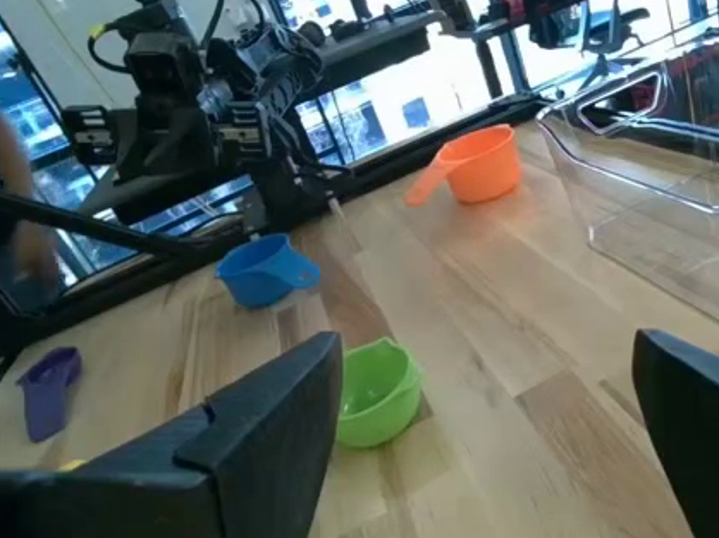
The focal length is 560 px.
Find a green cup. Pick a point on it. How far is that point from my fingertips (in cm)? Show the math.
Where the fingertips would meet: at (493, 353), depth ≈ 10.9 cm
Green cup: at (382, 377), depth ≈ 36.0 cm
Forward = object depth - fingertip depth = 36.0 - 10.9 = 25.1 cm
Right of the fingertips ≈ -4.7 cm
Down from the fingertips ≈ 5.8 cm
Straight-line distance = sqrt(forward^2 + right^2 + down^2) = sqrt(25.1^2 + (-4.7)^2 + 5.8^2) = 26.2 cm
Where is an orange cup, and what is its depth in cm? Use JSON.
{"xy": [477, 162], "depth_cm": 56.3}
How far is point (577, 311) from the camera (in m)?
0.38
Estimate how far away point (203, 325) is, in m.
0.56
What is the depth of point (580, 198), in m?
0.52
